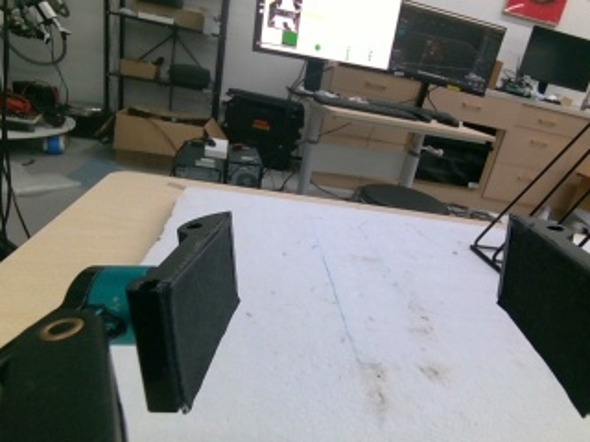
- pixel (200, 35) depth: 3012 millimeters
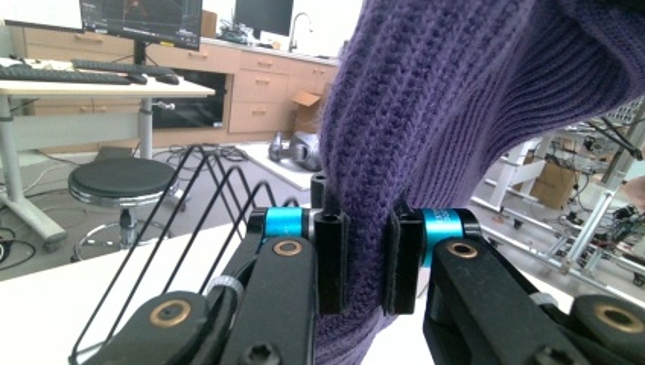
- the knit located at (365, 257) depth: 91 millimeters
